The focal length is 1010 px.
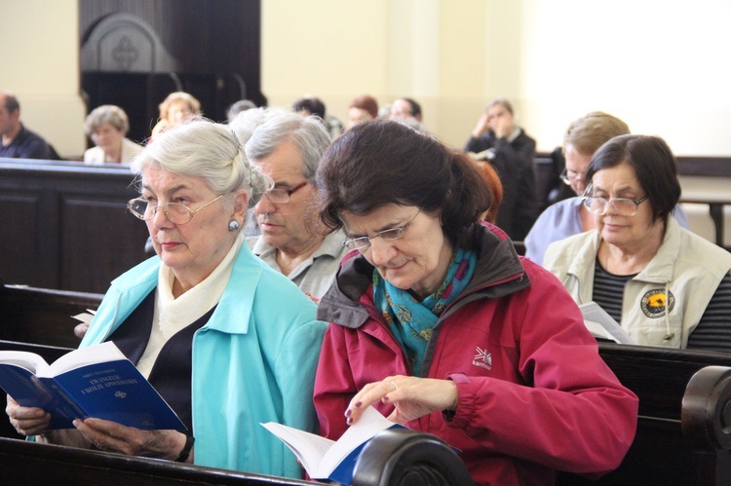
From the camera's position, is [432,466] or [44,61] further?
[44,61]

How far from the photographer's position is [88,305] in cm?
345

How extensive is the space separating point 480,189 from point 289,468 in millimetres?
805

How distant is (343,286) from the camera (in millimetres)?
2324

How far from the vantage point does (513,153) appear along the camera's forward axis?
320 inches

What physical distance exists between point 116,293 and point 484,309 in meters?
1.08

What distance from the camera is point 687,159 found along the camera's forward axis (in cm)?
962

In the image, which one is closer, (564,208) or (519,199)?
(564,208)

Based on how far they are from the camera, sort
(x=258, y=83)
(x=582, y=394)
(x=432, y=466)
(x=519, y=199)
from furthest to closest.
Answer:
(x=258, y=83)
(x=519, y=199)
(x=582, y=394)
(x=432, y=466)

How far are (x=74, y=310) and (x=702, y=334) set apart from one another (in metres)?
2.08

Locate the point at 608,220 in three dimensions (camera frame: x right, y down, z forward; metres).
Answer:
(0.79, -0.07, 3.29)

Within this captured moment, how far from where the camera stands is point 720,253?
3176 mm

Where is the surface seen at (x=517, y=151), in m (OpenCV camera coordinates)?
(1.24, -0.75, 8.30)

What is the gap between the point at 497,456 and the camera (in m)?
2.11

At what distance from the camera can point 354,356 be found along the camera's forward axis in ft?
7.42

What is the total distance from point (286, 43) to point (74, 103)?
248 cm

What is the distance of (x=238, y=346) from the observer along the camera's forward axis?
2.44 metres

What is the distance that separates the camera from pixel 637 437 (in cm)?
248

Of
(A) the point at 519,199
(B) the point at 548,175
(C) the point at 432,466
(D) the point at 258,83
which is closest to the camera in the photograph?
(C) the point at 432,466

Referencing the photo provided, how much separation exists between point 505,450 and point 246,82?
10.1 meters

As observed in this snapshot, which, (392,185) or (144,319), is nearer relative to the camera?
(392,185)

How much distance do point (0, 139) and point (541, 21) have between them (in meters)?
5.81

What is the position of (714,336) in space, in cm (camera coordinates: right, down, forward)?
(106, 28, 307)
